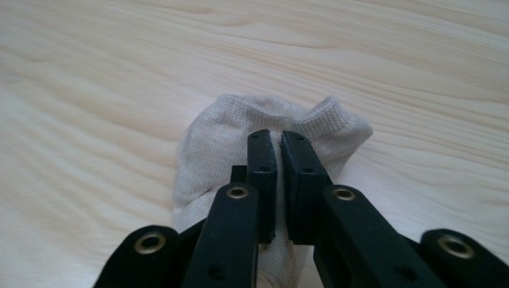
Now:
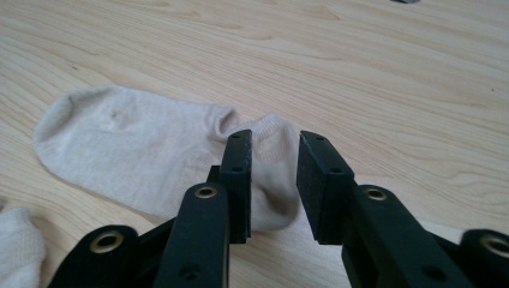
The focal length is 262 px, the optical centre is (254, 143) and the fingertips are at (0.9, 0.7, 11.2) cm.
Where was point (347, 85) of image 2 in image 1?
[341, 84]
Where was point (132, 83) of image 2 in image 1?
[77, 97]
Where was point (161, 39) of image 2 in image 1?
[115, 34]
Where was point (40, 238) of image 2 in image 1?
out of view
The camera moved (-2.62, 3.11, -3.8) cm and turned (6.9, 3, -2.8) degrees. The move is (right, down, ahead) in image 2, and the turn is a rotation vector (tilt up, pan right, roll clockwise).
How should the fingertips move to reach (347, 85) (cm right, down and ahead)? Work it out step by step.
In image 1: (341, 84)
Lens distortion: small
With the camera's turn undone = (341, 84) rotated by (-6.9, -3, 2.8) degrees = (326, 121)
Parallax in y = 121 - 85 = 36 px
Pixels from centre = 121 - 143 = -22 px
Depth = (focal length · move down - pixels from centre · move ahead) / parallax = (262 · 3.11 - (-22) · (-3.8)) / 36 = (814.82 - 83.6) / 36 = 731.22 / 36 = 20.3 cm
Right of the camera = (x - centre x) · depth / focal length = (347 - 254) · 20.3 / 262 = 7.2 cm
Down from the camera = (y - centre y) · depth / focal length = (85 - 143) · 20.3 / 262 = -4.5 cm
From the fingertips = (right, down, depth) - fingertips = (7.2, -4.5, 20.3) - (0.9, 0.7, 11.2) = (6.3, -5.2, 9.1) cm
If I closed now, would that point be between the fingertips? no
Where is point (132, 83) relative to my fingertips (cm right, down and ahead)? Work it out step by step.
In image 1: (77, 97)
Lens distortion: small
With the camera's turn undone = (77, 97) rotated by (-6.9, -3, 2.8) degrees = (61, 119)
Parallax in x = 61 - 132 = -71 px
Pixels from centre = 61 - 254 = -193 px
Depth = (focal length · move right - pixels from centre · move ahead) / parallax = (262 · (-2.62) - (-193) · (-3.8)) / (-71) = (-686.44 - 733.4) / (-71) = -1419.84 / (-71) = 20.0 cm
Right of the camera = (x - centre x) · depth / focal length = (132 - 254) · 20.0 / 262 = -9.3 cm
Down from the camera = (y - centre y) · depth / focal length = (83 - 143) · 20.0 / 262 = -4.6 cm
From the fingertips = (right, down, depth) - fingertips = (-9.3, -4.6, 20.0) - (0.9, 0.7, 11.2) = (-10.2, -5.3, 8.8) cm
If I closed now, would that point be between the fingertips? no
